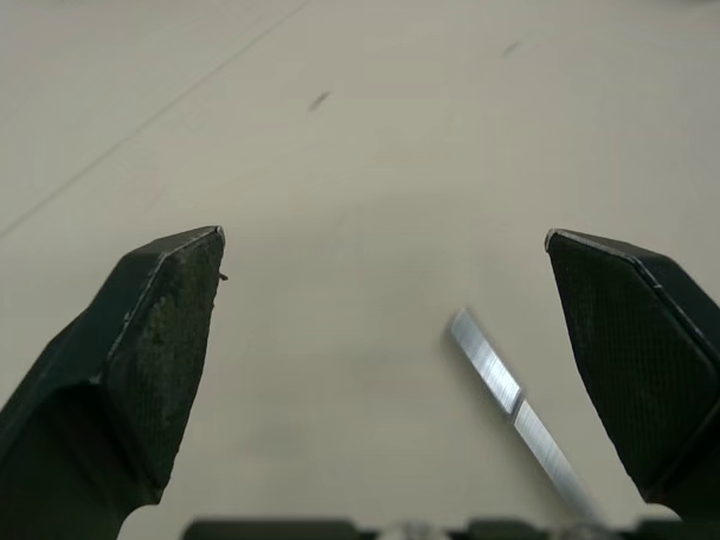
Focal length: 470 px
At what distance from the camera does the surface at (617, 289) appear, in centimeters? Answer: 7.4 cm
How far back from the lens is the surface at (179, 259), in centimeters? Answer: 7.5 cm
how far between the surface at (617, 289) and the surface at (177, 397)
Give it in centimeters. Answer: 7.2 cm
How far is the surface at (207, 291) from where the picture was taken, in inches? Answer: 3.5 in
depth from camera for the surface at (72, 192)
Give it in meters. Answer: 0.249 m
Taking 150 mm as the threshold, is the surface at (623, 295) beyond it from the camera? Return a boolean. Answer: false
